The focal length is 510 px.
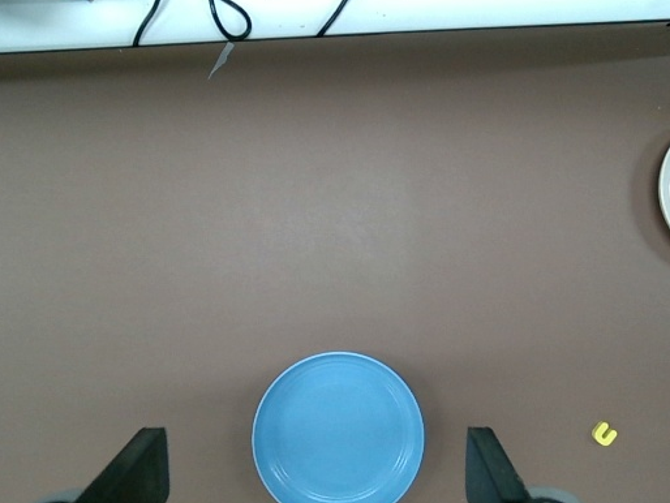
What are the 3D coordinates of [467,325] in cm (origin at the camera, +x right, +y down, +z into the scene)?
(16.2, 9.0, 61.3)

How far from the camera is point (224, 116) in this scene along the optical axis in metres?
0.624

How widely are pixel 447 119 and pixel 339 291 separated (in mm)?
254

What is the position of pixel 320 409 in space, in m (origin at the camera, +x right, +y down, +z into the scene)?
(-0.018, 0.188, 0.603)

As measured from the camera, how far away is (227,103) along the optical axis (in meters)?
0.625

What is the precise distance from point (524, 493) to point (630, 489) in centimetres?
62.8

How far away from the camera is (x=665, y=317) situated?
0.616 m

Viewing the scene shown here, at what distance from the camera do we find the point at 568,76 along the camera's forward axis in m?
0.632

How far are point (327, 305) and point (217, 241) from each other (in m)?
0.155

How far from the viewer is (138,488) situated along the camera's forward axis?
13.1cm

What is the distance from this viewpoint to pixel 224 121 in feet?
2.045

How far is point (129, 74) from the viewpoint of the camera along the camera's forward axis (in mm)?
624

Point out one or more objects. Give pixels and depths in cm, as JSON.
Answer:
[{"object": "blue plate", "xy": [338, 438], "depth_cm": 60.1}]

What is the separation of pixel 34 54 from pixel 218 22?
0.229m

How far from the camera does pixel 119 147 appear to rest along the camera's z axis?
0.620 m
